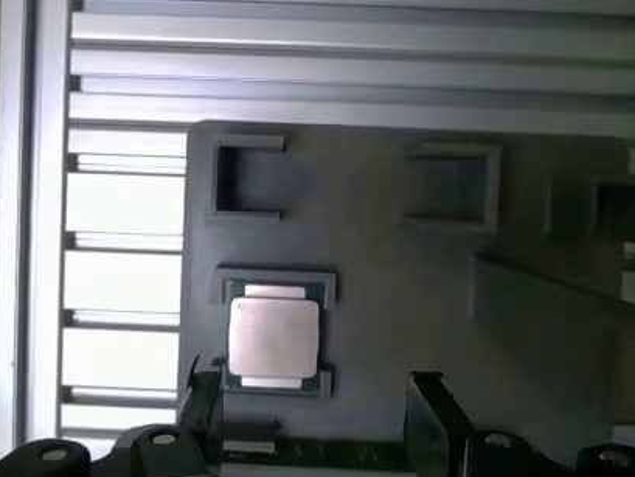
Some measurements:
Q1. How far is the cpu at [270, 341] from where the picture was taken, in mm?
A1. 291 millimeters

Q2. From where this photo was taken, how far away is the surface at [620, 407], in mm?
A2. 175 millimeters

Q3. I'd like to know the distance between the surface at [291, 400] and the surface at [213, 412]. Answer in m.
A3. 0.180 meters

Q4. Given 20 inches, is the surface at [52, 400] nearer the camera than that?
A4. Yes

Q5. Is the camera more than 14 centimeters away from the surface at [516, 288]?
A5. Yes

